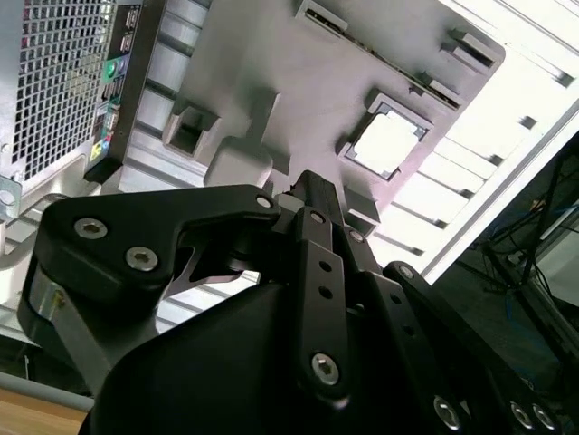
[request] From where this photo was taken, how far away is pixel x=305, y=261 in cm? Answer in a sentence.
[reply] The camera is 9.0 centimetres from pixel x=305, y=261.
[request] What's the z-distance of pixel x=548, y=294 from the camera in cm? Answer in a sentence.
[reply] It's about 107.2 centimetres away.
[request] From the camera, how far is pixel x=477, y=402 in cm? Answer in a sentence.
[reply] It's 8.3 centimetres away.
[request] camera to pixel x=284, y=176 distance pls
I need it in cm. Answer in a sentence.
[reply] That's 29.5 centimetres.
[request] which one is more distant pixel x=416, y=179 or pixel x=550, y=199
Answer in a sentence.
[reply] I think pixel x=550, y=199.
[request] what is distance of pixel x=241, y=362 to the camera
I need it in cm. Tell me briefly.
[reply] 6.4 centimetres from the camera.
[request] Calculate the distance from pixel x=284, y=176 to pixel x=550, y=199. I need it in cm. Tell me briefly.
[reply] Straight line: 117.1 centimetres.
